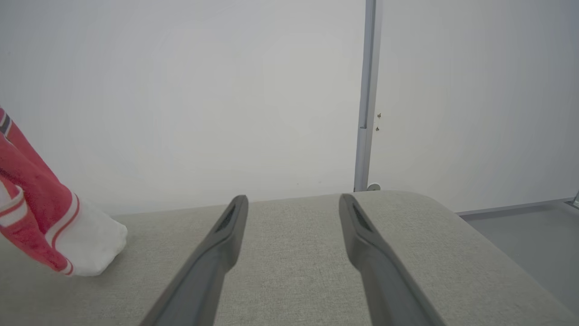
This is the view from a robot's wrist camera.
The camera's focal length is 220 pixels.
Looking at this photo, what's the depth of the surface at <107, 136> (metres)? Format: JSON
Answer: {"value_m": 0.557}
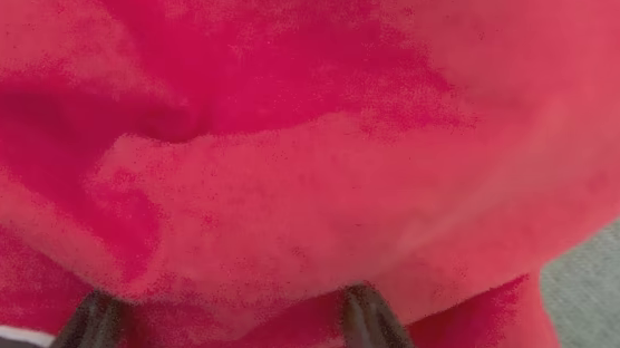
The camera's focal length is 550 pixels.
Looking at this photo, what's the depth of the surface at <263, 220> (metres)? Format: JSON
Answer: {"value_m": 0.091}
